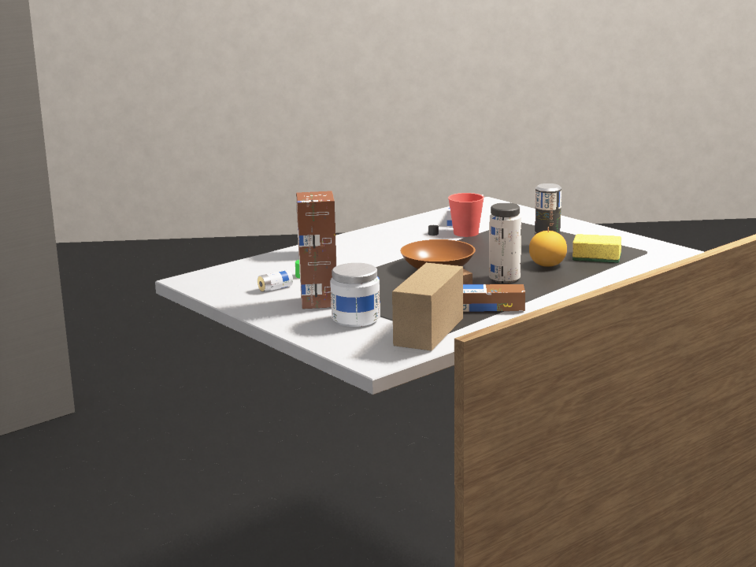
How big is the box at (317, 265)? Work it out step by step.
Actual size ≈ 21.2 cm
Edge pixels: (314, 191), (320, 307)
Size in pixels = √((320 - 314)² + (307 - 191)²) = 116 px
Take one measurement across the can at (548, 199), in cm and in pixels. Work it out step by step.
Actual size ≈ 8.8 cm
Edge pixels: (548, 183), (548, 226)
Size in pixels = 226 - 183 = 43 px
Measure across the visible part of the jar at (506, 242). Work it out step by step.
Actual size ≈ 5.8 cm
Edge pixels: (489, 242), (520, 242)
Size in pixels = 520 - 489 = 31 px
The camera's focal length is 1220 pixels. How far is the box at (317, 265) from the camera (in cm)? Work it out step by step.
Depth = focal length × actual size / size in pixels = 1220 × 21.2 / 116 = 223.0 cm
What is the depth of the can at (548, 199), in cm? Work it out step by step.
Depth = focal length × actual size / size in pixels = 1220 × 8.8 / 43 = 249.7 cm
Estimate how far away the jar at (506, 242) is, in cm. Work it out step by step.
Depth = focal length × actual size / size in pixels = 1220 × 5.8 / 31 = 228.3 cm
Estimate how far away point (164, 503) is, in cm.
349.9
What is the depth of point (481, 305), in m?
2.197
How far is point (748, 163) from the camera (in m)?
6.049
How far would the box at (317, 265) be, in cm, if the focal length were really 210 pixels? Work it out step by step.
Depth = focal length × actual size / size in pixels = 210 × 21.2 / 116 = 38.4 cm
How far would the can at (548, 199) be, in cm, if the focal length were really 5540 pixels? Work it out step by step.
Depth = focal length × actual size / size in pixels = 5540 × 8.8 / 43 = 1133.8 cm
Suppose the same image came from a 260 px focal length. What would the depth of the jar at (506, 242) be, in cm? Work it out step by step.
Depth = focal length × actual size / size in pixels = 260 × 5.8 / 31 = 48.6 cm
